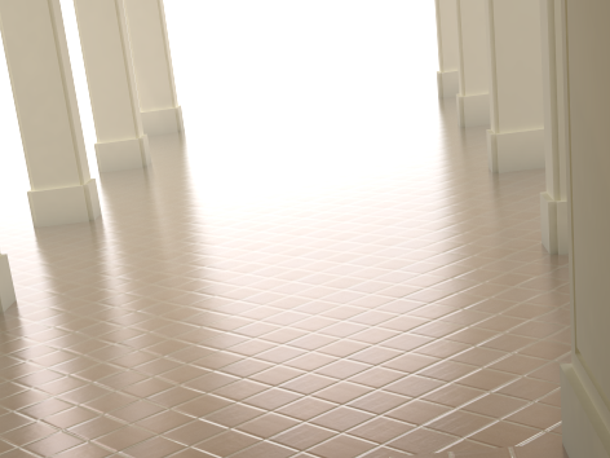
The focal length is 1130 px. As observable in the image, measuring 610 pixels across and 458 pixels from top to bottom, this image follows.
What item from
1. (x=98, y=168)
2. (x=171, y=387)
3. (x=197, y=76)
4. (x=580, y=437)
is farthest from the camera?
(x=197, y=76)

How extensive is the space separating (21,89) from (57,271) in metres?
3.01

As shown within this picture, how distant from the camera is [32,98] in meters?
13.1

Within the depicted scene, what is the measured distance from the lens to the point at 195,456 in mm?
6071

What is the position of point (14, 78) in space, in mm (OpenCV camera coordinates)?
(-3303, -1700, 13052)

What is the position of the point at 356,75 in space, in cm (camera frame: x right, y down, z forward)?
(113, -344, 2693)

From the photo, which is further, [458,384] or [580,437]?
[458,384]

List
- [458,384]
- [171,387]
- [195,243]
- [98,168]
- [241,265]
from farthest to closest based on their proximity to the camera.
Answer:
[98,168]
[195,243]
[241,265]
[171,387]
[458,384]

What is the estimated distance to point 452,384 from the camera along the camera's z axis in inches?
264

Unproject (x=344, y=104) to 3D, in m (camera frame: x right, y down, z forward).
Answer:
(0.70, -2.26, 21.65)

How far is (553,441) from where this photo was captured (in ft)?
18.9

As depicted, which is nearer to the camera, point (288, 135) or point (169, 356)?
point (169, 356)

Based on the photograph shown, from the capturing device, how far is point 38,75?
13.0 metres

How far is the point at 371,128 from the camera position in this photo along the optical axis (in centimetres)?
1794

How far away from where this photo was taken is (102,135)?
17.0 m

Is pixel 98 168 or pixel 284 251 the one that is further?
pixel 98 168

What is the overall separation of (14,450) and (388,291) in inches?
136

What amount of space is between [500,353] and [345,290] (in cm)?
210

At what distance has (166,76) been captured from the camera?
2066 cm

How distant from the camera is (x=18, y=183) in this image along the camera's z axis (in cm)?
1717

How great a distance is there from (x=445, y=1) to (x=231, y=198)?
8142 millimetres

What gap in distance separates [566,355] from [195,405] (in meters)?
2.28

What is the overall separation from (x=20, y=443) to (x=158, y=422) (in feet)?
2.75
